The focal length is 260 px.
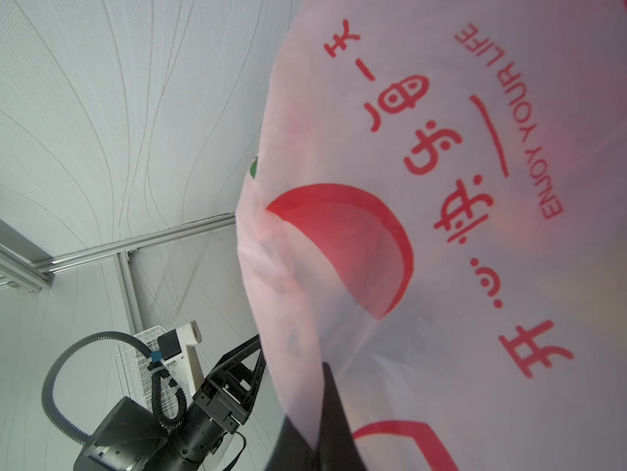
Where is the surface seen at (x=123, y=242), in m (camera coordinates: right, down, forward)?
(-0.561, 0.020, 0.772)

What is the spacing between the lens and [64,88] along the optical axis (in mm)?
379

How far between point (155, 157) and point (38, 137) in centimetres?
18.1

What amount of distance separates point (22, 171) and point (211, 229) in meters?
0.481

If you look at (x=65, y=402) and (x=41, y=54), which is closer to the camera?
(x=41, y=54)

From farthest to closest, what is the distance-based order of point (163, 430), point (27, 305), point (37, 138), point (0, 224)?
point (27, 305), point (0, 224), point (37, 138), point (163, 430)

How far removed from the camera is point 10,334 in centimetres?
62.6

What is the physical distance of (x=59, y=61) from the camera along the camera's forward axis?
34.9 cm

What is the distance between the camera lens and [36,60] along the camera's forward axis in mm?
339

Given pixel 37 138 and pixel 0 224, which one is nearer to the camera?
pixel 37 138

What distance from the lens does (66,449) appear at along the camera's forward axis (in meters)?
0.580

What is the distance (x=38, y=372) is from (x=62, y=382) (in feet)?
0.183

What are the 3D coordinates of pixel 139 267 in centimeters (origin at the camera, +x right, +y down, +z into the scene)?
(-52.5, 9.0, 78.9)

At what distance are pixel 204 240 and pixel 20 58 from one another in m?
0.603

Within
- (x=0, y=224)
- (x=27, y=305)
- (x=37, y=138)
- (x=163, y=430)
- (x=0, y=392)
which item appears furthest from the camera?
(x=27, y=305)

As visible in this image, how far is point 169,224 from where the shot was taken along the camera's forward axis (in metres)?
0.824

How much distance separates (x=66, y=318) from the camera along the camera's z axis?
678 millimetres

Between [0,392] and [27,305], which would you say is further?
[27,305]

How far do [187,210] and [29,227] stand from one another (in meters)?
0.335

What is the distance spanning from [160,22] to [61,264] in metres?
0.677

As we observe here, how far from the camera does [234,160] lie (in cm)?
70.6

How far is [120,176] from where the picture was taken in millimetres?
566

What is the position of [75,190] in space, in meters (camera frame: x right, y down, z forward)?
(-0.496, -0.088, 0.541)
